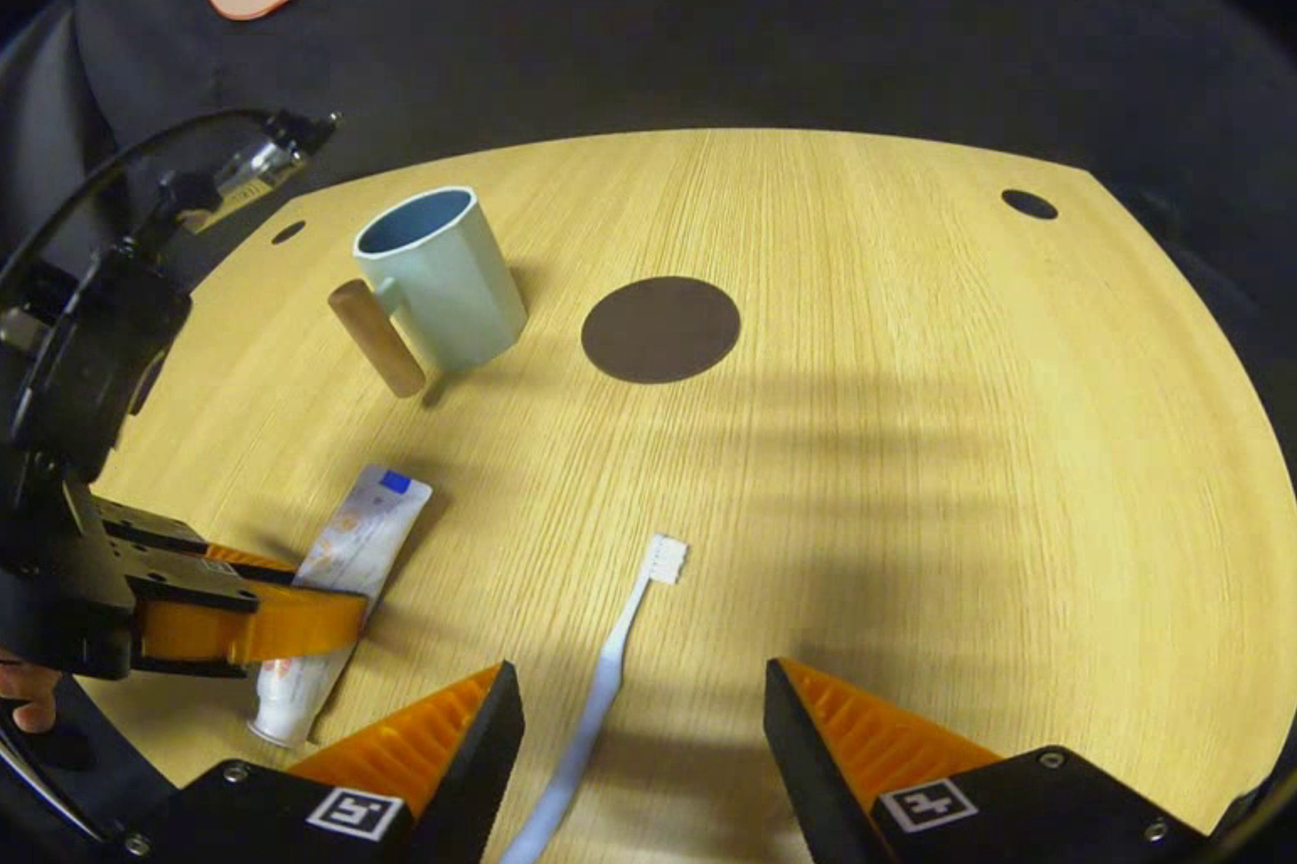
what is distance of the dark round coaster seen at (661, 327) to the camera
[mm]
314 mm.

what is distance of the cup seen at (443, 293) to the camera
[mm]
281 mm.

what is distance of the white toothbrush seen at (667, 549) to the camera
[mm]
225 mm.

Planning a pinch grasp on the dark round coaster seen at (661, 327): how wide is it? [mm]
95 mm.

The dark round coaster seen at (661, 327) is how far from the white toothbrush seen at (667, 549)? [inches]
6.2 in.

